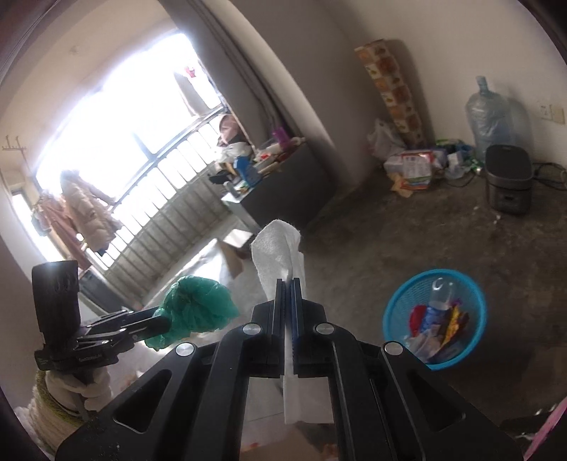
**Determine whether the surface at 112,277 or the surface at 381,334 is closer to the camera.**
The surface at 381,334

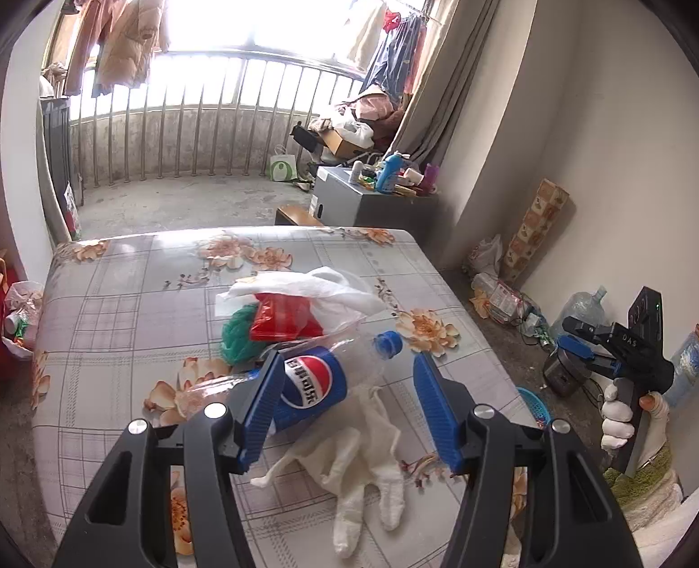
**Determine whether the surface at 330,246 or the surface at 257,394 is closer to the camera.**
The surface at 257,394

